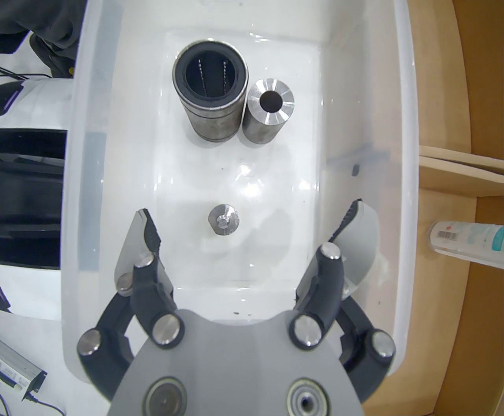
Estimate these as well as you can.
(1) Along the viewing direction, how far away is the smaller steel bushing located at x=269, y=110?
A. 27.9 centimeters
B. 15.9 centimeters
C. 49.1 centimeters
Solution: B
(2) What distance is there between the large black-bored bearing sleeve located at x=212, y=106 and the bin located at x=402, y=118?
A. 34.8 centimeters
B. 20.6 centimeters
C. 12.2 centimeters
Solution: C
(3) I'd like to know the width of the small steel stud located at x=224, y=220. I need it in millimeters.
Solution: 23 millimeters
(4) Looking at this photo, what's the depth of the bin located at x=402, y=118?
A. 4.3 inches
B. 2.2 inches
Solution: A
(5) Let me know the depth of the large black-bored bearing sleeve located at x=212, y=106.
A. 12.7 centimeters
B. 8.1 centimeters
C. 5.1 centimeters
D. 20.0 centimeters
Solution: A
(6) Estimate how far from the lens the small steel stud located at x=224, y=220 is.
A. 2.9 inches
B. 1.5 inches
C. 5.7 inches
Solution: C
